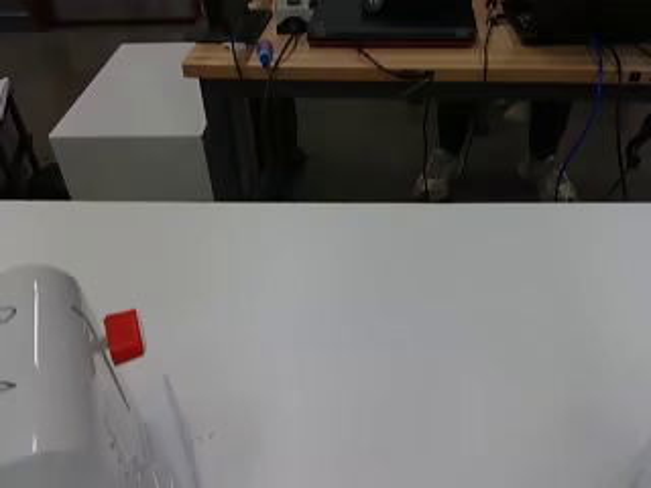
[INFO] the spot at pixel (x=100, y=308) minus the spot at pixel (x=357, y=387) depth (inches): 3.5
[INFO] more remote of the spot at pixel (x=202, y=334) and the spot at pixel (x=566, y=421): spot at pixel (x=202, y=334)
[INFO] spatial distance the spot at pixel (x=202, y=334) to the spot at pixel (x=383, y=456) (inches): 8.8
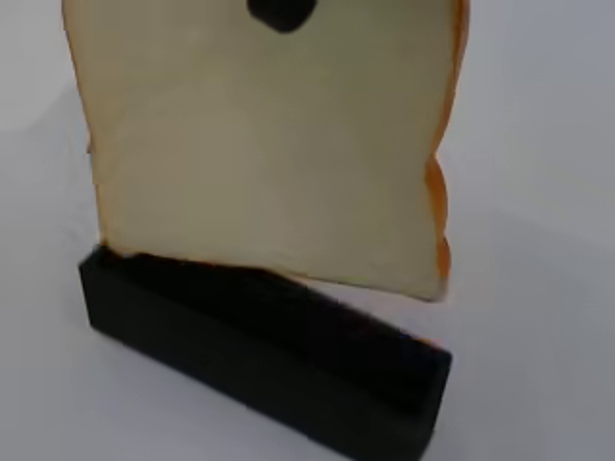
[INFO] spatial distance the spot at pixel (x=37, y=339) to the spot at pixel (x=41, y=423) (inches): 1.4
